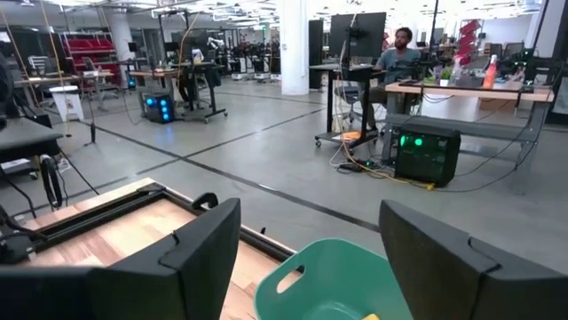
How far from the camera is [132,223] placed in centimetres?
72.8

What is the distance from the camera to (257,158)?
3481 mm

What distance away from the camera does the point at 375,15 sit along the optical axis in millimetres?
2874

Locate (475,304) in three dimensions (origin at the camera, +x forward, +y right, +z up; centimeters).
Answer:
(6.0, 4.0, -3.0)

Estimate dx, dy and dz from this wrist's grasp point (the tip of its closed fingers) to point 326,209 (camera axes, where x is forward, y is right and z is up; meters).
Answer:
(2.302, 0.339, -0.379)

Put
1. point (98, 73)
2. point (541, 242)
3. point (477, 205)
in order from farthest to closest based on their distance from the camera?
point (98, 73) → point (477, 205) → point (541, 242)

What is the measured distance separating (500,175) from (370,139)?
1375 millimetres

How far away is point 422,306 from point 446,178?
2.985m

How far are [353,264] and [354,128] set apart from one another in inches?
137.69

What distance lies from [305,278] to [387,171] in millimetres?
2776

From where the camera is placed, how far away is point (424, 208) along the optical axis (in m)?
2.369

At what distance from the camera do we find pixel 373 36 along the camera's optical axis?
293.5 cm

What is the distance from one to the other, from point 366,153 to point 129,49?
16.492 ft

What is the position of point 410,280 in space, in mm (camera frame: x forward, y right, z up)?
(84, 37, -35)

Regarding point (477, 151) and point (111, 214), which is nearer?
point (111, 214)

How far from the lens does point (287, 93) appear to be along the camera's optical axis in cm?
656.3

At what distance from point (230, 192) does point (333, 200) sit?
3.159ft

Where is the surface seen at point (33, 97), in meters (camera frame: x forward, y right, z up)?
(5.070, -4.434, 1.133)

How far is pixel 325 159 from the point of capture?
3392 millimetres

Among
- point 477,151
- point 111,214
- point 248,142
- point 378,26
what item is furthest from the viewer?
point 248,142

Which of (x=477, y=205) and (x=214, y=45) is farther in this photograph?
(x=214, y=45)

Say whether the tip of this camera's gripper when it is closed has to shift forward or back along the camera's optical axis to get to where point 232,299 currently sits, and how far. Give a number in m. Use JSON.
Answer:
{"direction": "forward", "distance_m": 0.394}

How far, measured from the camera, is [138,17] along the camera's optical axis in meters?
5.550

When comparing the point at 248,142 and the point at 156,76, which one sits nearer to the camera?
the point at 248,142

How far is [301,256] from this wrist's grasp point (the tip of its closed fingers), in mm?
348

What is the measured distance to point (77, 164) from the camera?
3444 mm

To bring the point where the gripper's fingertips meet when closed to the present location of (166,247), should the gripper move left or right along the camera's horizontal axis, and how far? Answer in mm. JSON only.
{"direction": "left", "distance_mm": 38}
